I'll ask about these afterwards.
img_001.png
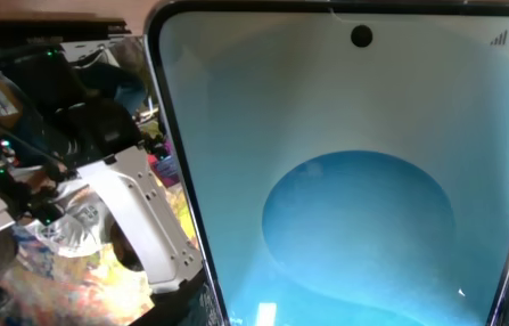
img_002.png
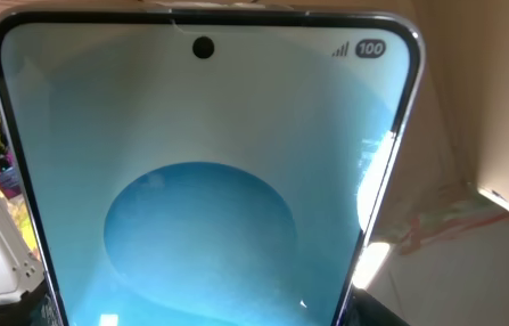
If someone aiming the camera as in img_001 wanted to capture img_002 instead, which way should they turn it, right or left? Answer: right
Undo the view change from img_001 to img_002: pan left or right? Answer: left
